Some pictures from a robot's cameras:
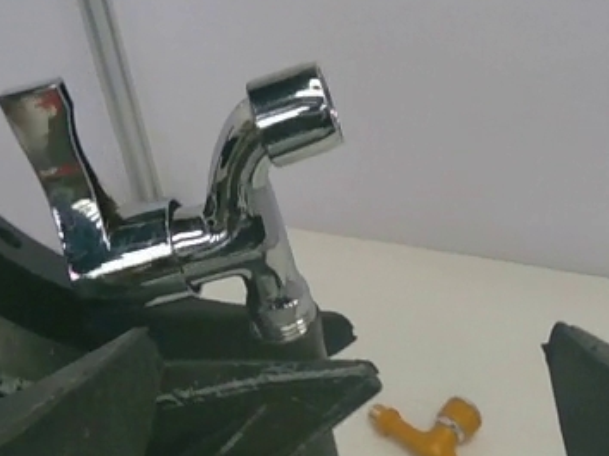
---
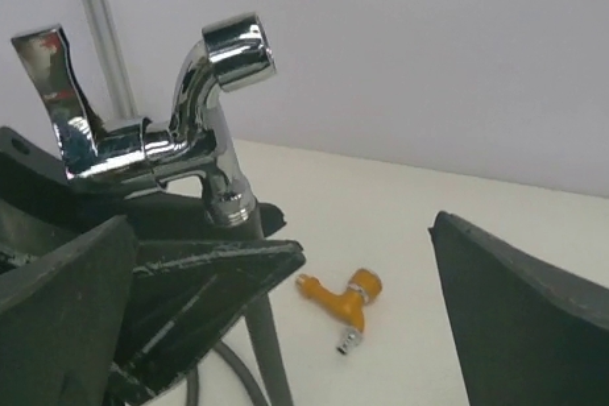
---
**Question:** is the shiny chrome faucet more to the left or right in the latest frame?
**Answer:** left

